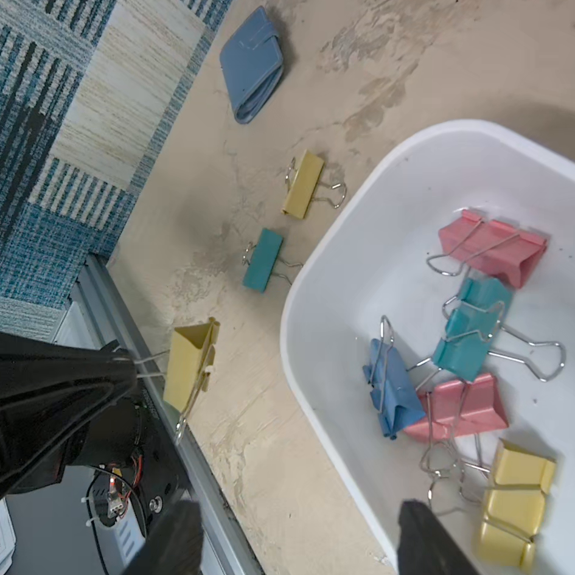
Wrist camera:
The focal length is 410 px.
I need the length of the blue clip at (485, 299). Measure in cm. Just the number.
5.3
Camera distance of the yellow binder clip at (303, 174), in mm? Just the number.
349
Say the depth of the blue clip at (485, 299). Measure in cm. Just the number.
22.5
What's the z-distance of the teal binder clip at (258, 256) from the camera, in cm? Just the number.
36.1
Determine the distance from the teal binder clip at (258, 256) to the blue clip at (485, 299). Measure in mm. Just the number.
196
